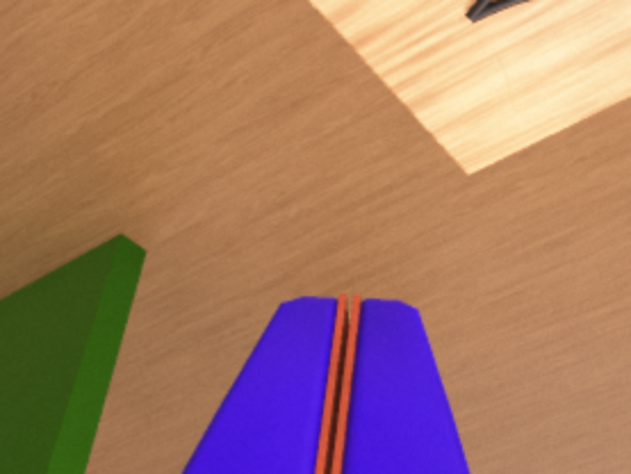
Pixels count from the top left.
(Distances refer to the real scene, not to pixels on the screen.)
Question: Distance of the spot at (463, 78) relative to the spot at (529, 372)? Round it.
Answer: Approx. 1.8 m.

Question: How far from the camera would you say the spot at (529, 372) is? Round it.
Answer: Approx. 2.1 m.

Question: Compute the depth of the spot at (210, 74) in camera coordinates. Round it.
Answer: Approx. 1.5 m.

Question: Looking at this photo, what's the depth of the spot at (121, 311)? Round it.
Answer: Approx. 1.7 m.

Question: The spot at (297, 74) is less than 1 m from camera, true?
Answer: No.

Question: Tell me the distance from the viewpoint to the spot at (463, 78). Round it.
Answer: Approx. 0.4 m.

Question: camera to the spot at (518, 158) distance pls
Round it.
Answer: Approx. 1.6 m.

